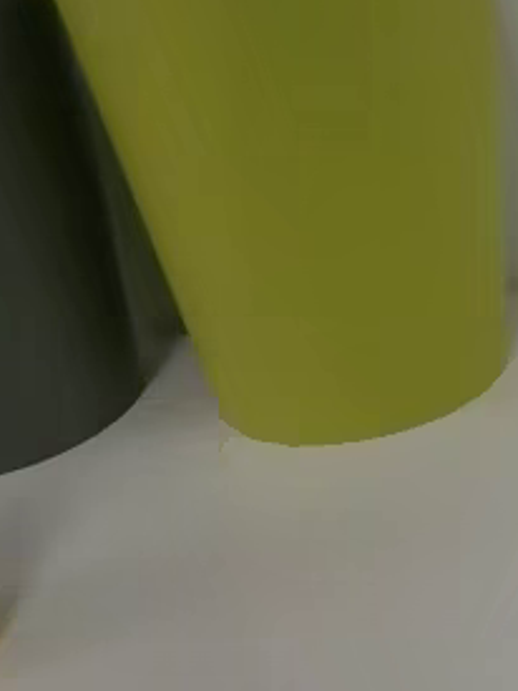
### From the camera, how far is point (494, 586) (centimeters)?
34.6 centimeters

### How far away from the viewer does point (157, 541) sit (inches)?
16.8 inches

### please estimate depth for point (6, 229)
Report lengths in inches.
19.3 inches

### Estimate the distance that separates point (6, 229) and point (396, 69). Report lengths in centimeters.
20.3 centimeters

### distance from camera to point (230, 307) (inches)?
18.0 inches

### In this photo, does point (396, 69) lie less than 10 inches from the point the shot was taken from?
No

